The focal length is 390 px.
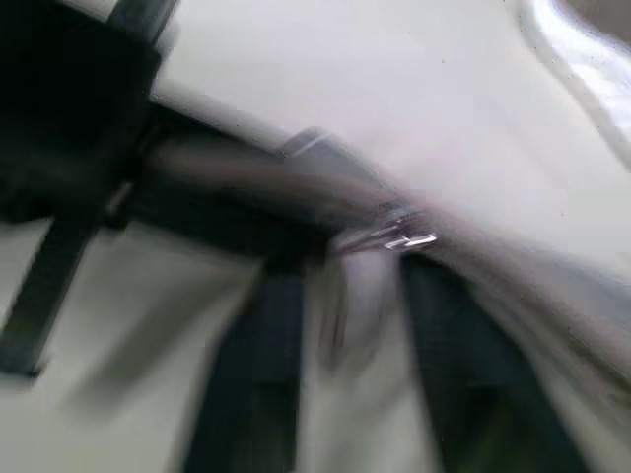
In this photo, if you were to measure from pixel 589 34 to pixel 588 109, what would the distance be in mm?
54

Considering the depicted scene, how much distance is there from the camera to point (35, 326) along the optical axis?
82mm

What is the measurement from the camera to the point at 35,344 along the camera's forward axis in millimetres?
82

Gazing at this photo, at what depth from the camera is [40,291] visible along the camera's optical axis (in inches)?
3.29

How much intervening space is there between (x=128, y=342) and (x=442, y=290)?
90 mm

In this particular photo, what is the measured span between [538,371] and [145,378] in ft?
0.33

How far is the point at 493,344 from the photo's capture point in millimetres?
64

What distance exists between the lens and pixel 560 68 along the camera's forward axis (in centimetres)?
30.8

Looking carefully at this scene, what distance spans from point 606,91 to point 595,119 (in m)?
0.02

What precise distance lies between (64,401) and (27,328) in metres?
0.03

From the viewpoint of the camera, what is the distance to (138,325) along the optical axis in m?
0.12

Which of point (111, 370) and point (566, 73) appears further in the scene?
point (566, 73)

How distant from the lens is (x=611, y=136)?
28.1 centimetres

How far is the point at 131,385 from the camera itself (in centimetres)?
11.0

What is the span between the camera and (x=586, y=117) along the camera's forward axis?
11.56 inches

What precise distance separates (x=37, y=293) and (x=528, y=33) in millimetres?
388

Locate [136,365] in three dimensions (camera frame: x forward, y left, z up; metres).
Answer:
(0.112, 0.050, -0.037)

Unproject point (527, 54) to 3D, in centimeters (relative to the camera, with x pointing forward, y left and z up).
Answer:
(32.3, -18.1, 15.2)

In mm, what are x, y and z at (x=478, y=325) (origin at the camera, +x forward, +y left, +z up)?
(66, -29, -15)
